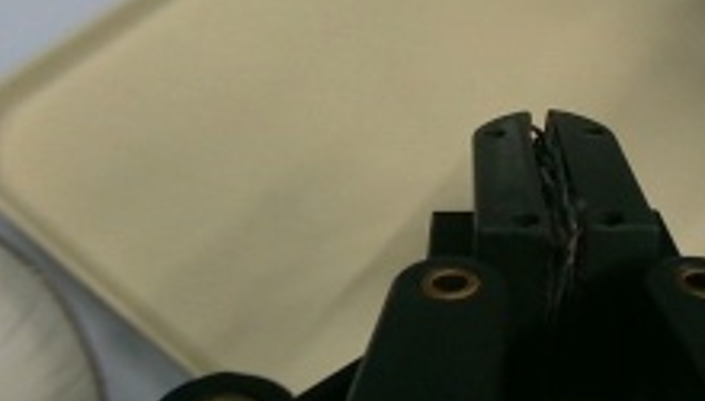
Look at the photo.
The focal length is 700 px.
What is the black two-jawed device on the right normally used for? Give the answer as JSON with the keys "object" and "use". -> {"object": "gripper", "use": "grasping and holding objects"}
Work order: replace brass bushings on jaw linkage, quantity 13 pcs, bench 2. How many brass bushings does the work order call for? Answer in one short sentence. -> The work order calls for 13 pcs.
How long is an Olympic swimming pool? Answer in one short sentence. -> An Olympic swimming pool is 50 metres long.
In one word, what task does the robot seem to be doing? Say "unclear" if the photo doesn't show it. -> Unclear
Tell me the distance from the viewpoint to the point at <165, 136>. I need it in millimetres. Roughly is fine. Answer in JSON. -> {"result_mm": 278}
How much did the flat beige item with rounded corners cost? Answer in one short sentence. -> I can't tell its price from the photo.
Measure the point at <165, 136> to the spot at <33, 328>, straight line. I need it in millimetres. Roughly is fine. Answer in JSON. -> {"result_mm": 84}
